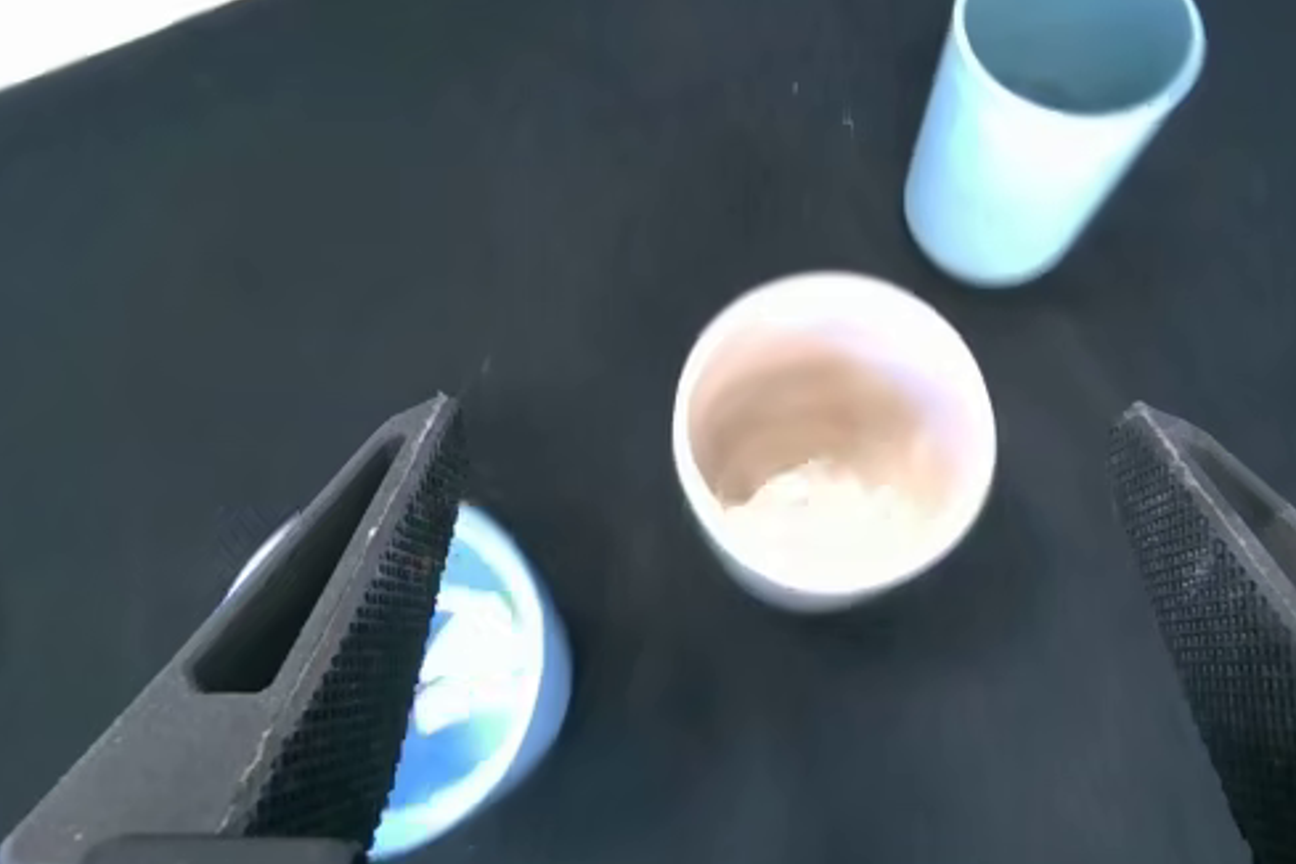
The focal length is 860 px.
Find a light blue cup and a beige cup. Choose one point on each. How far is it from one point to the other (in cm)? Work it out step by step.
Light blue cup: at (1069, 72), depth ≈ 27.3 cm
Beige cup: at (833, 425), depth ≈ 28.3 cm
Gap in the image plane ≈ 13.5 cm
Depth gap = 28.3 − 27.3 = 1.0 cm
Total distance = √(gap in the image plane² + depth gap²) = √(13.5² + 1.0²) = 13.5 cm
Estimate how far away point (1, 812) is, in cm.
28.6
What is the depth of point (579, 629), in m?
0.298
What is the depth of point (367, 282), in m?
0.343
